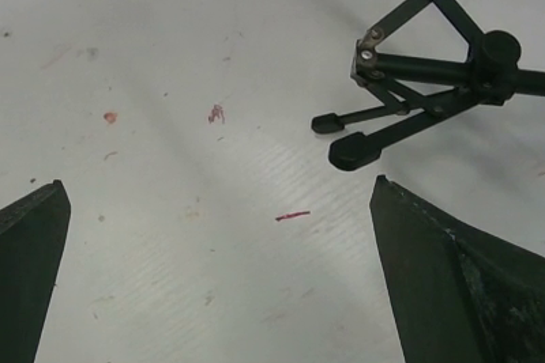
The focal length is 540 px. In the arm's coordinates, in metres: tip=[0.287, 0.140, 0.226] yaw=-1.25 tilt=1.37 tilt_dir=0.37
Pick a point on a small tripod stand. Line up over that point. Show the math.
Small tripod stand: at (489, 78)
Going straight down, the gripper lands at: (318, 313)
Error right in the image ≈ 0.110 m
Error up in the image ≈ 0.100 m
Image right, in the arm's axes = (cos(yaw), sin(yaw)) = (cos(-1.25), sin(-1.25)) = (0.315, -0.949)
Image up, in the arm's axes = (-sin(yaw), cos(yaw)) = (0.949, 0.315)
Move = error right × image right + error up × image up = 0.110 × (0.315, -0.949) + 0.100 × (0.949, 0.315) = (0.130, -0.073) m
Goal = tip + move = (0.287, 0.140) + (0.130, -0.073) = (0.417, 0.067) m
Length of the move = √(0.130² + (-0.073)²) = 0.149 m
Lined up before moving (within 0.02 m)? 0.149 ≥ 0.02, so no
